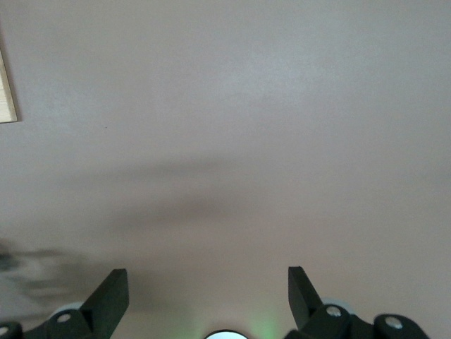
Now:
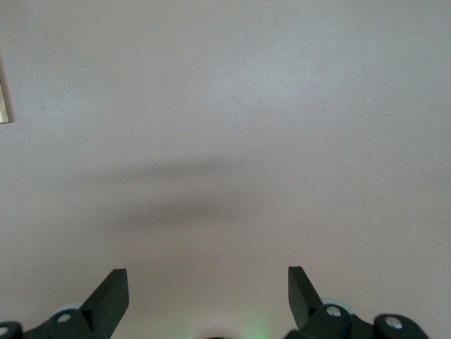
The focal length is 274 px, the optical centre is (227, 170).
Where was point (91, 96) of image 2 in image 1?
[98, 93]
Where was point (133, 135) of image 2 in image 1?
[140, 131]
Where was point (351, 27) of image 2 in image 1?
[355, 21]
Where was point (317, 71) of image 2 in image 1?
[322, 65]
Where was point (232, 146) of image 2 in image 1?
[239, 141]
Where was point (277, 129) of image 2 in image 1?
[283, 123]
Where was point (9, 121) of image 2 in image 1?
[18, 119]
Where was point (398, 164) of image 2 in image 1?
[403, 156]
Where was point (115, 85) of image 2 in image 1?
[121, 82]
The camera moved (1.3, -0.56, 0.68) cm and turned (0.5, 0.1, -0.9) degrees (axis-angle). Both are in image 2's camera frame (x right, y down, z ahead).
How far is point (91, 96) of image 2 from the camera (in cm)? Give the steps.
In image 1: (98, 93)
Lens distortion: small
With the camera's turn undone = (98, 93) rotated by (-0.5, -0.1, 0.9) degrees = (99, 93)
Shift in x = 99 - 91 = 8 px, too small to triangulate
Depth ≈ 56.3 cm
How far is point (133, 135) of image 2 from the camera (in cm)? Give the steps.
In image 1: (140, 131)
Lens distortion: small
With the camera's turn undone = (140, 131) rotated by (-0.5, -0.1, 0.9) degrees = (140, 132)
Shift in x = 140 - 133 = 7 px, too small to triangulate
Depth ≈ 57.7 cm
